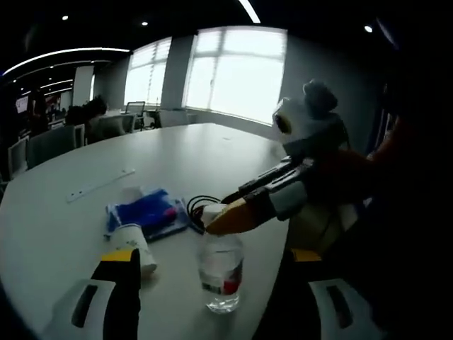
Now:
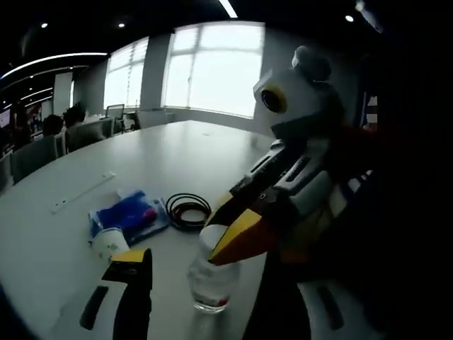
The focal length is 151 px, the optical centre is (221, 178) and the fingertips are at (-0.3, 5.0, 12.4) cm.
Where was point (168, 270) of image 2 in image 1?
[183, 270]
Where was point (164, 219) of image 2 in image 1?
[184, 220]
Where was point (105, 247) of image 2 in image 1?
[124, 243]
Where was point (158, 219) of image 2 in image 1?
[178, 219]
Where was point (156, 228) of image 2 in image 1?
[176, 228]
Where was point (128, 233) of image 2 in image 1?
[147, 230]
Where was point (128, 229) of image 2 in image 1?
[147, 226]
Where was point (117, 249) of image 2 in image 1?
[137, 246]
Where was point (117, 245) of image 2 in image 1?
[137, 241]
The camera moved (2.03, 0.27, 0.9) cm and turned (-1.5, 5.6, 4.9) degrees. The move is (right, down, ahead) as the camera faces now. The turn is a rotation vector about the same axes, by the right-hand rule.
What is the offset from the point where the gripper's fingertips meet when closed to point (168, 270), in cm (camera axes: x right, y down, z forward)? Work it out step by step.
Match in image 1: (183, 270)
Lens distortion: too large to triangulate
Depth by eye ≈ 23.4 cm
Right of the camera ≈ -10.1 cm
Down from the camera ≈ 17.2 cm
From the fingertips = (right, down, depth) - fingertips = (-10.1, 17.2, 23.4) - (-0.3, 5.0, 12.4) = (-9.8, 12.2, 11.0) cm
Between the fingers? no
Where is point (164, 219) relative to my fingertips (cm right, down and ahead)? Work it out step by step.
Match in image 1: (184, 220)
Lens distortion: small
Without the rotation = (184, 220) rotated by (1.5, -5.6, -4.9) degrees = (172, 221)
Disparity in x = 172 - 164 = 8 px, too small to triangulate
Depth by eye ≈ 33.3 cm
Right of the camera ≈ -13.6 cm
Down from the camera ≈ 9.8 cm
From the fingertips = (right, down, depth) - fingertips = (-13.6, 9.8, 33.3) - (-0.3, 5.0, 12.4) = (-13.3, 4.8, 20.9) cm
Between the fingers? no
